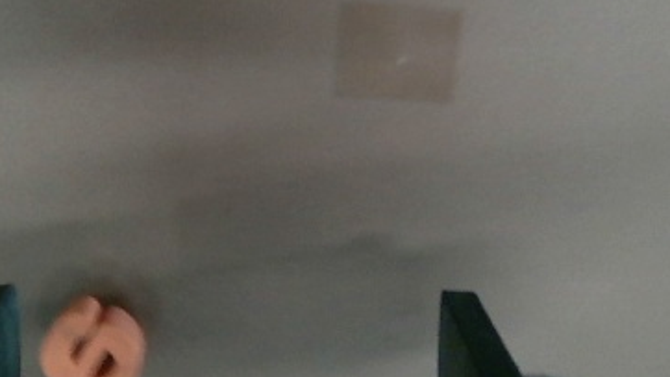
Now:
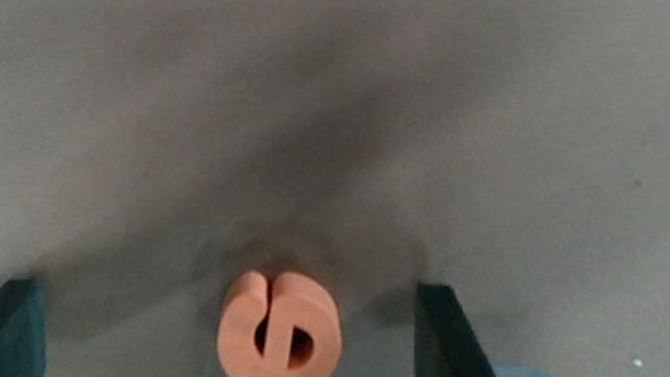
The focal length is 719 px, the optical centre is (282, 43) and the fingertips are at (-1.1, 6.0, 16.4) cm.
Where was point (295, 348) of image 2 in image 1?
[104, 368]
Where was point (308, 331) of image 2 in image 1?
[116, 359]
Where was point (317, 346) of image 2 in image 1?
[120, 372]
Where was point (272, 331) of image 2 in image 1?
[90, 350]
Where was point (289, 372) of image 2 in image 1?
out of view
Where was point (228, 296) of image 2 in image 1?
[67, 309]
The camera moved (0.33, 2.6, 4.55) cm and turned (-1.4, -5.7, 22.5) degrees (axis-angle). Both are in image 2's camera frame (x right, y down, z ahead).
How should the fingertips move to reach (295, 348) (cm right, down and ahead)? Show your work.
Match in image 1: (104, 368)
Lens distortion: small, but the parallax is too slight for a reliable depth
Depth by eye ≈ 14.9 cm
Right of the camera = (x - centre x) · depth / focal length = (295 - 282) · 14.9 / 719 = 0.3 cm
Down from the camera = (y - centre y) · depth / focal length = (348 - 43) · 14.9 / 719 = 6.3 cm
Offset = (right, down, depth) - fingertips = (0.3, 6.3, 14.9) - (-1.1, 6.0, 16.4) = (1.4, 0.3, -1.5) cm
Between the fingers? yes
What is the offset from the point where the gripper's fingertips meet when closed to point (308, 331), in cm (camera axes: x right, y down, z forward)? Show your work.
Match in image 1: (116, 359)
Lens distortion: small
Corrected for the turn = (116, 359) rotated by (1.4, 5.7, -22.5) degrees = (316, 361)
Disparity in y = 361 - 331 = 30 px
Pixels from centre = 361 - 43 = 318 px
Depth = (focal length · move down - pixels from centre · move ahead) / disparity = (719 · 2.6 - 318 · 4.55) / 30 = (1869.4 - 1446.9) / 30 = 422.5 / 30 = 14.1 cm
Right of the camera = (x - centre x) · depth / focal length = (308 - 282) · 14.1 / 719 = 0.5 cm
Down from the camera = (y - centre y) · depth / focal length = (331 - 43) · 14.1 / 719 = 5.6 cm
Offset = (right, down, depth) - fingertips = (0.5, 5.6, 14.1) - (-1.1, 6.0, 16.4) = (1.6, -0.4, -2.3) cm
Between the fingers? yes
